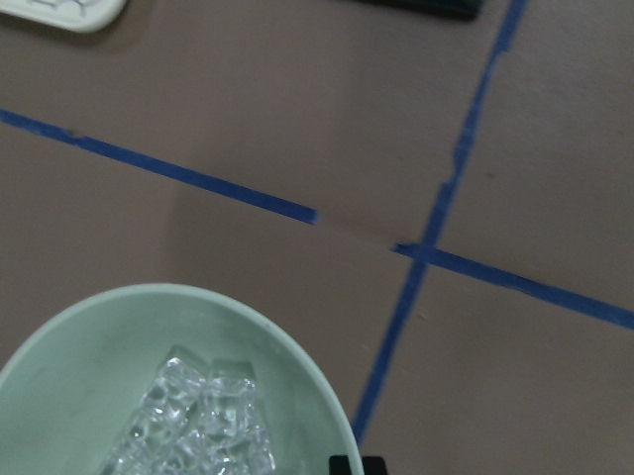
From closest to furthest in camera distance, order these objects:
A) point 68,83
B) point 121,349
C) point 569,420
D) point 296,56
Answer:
1. point 121,349
2. point 569,420
3. point 296,56
4. point 68,83

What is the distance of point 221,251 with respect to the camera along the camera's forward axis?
29.9 cm

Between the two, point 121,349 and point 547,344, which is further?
point 547,344

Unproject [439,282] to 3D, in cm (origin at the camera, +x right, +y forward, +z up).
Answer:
(7.2, 27.4, -2.8)

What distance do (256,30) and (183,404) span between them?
23.3cm

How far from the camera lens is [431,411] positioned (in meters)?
0.27

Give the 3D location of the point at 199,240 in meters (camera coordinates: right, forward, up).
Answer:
(-0.078, 0.302, -0.003)

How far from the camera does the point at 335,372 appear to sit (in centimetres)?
28.2

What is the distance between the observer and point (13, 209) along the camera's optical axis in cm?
32.7

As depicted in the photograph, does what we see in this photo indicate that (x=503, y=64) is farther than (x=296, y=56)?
No

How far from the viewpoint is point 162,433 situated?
190 mm

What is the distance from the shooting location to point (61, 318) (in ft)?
0.57

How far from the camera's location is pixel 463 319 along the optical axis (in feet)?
0.89

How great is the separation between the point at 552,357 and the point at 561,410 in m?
0.03

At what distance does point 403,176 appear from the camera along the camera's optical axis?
0.919ft

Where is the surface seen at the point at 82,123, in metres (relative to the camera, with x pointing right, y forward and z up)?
(-0.165, 0.320, 0.079)

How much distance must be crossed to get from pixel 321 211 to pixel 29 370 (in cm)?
17.4

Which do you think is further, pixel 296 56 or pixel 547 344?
pixel 296 56

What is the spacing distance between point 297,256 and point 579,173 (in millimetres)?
172

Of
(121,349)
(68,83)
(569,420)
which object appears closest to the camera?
(121,349)

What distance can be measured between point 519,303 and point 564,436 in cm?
7.9

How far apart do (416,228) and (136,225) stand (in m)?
0.19

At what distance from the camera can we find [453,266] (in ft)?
0.90
